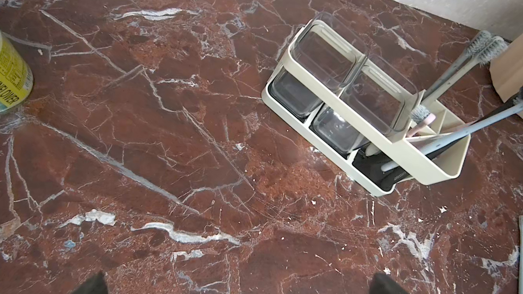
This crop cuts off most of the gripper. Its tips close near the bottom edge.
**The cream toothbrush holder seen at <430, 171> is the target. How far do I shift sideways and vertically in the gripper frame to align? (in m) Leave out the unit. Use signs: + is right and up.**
0.213, -0.071

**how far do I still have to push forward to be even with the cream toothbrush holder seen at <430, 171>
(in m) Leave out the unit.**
0.180

